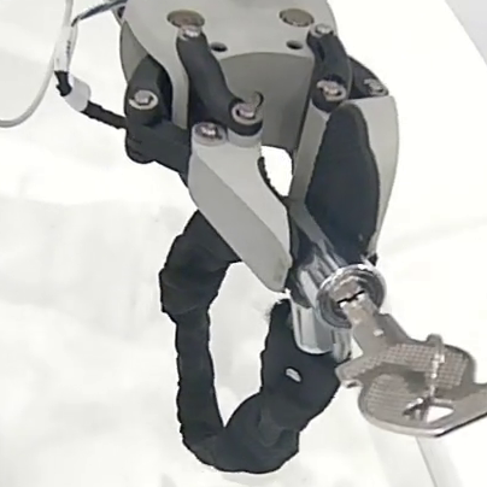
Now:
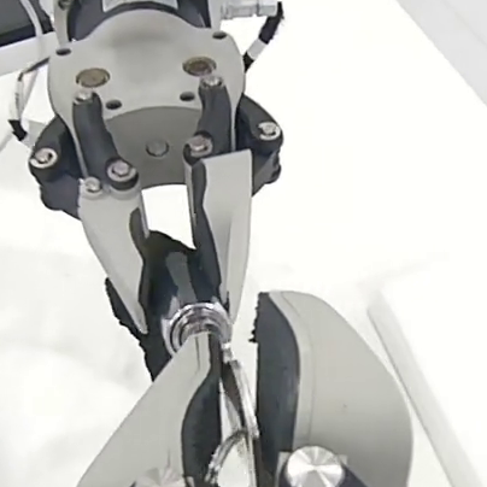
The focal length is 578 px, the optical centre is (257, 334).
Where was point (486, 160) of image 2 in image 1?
[485, 131]
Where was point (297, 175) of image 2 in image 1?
hidden
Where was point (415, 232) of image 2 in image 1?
[409, 203]
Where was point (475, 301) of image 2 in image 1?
[463, 282]
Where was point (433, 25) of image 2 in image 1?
out of view
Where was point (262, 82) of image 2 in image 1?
hidden
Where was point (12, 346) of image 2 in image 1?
out of view
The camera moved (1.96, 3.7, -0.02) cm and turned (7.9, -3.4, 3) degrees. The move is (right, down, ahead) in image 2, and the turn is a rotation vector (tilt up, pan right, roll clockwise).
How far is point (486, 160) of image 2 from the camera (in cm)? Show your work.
Match in image 1: (485, 131)
Lens distortion: too large to triangulate
Depth by eye ≈ 53.5 cm
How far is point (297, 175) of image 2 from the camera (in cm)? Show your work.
Match in image 1: hidden, so can't triangulate
Depth by eye ≈ 53.9 cm
